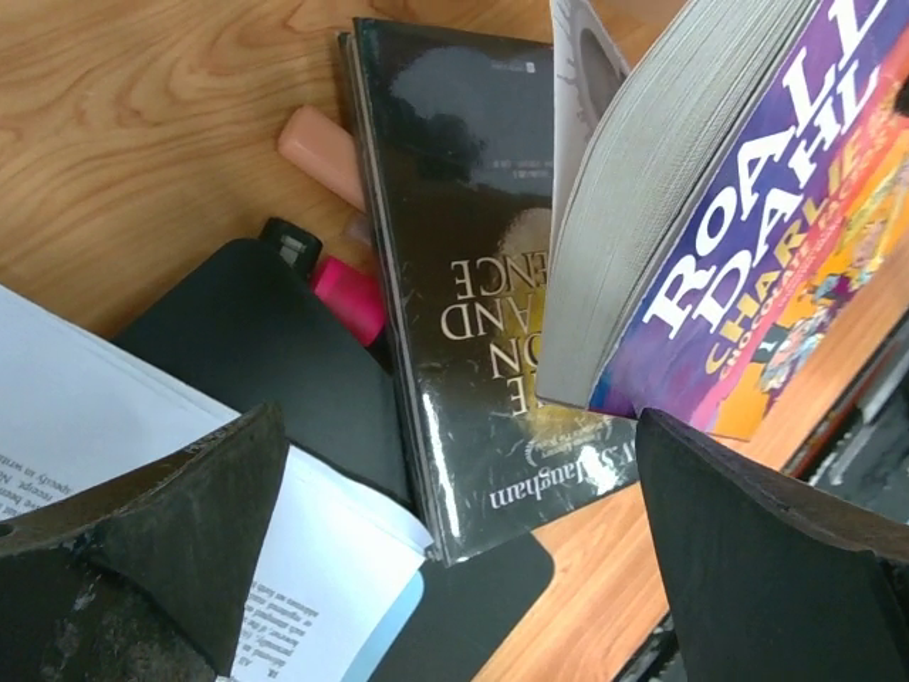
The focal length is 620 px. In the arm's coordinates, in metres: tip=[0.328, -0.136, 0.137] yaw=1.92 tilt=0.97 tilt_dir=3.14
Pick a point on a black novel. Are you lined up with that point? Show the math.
Black novel: pixel (519, 461)
Spot straight below the gripper: (339, 387)
Gap right in the image ~ 0.074 m
Gap up in the image ~ -0.032 m
Image right, in the arm's axes = (cos(yaw), sin(yaw)) = (cos(1.92), sin(1.92)) = (-0.342, 0.940)
Image up, in the arm's axes = (-sin(yaw), cos(yaw)) = (-0.940, -0.342)
Move = gap right * image right + gap up * image up = 0.074 * (-0.342, 0.940) + (-0.032) * (-0.940, -0.342) = (0.005, 0.081) m
Goal = tip + move = (0.328, -0.136) + (0.005, 0.081) = (0.333, -0.055) m
Distance to move = sqrt(0.005**2 + 0.081**2) = 0.081 m
Lined up (within 0.02 m)? 0.081 >= 0.02, so no
